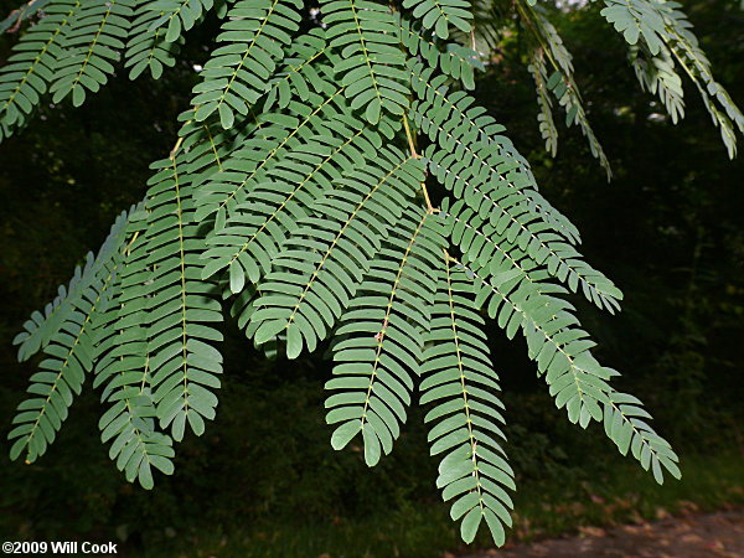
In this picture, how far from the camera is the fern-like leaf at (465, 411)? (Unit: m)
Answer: Looks like 0.313 metres.
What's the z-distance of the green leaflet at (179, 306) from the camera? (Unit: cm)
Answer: 31.8 centimetres, roughly.
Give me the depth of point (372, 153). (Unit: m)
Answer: 0.335 metres from the camera.
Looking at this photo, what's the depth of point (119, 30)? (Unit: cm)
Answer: I'd estimate 36.8 centimetres.
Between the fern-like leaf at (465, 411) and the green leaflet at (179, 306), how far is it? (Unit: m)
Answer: Close to 0.106 metres.
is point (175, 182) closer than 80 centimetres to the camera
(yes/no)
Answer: yes
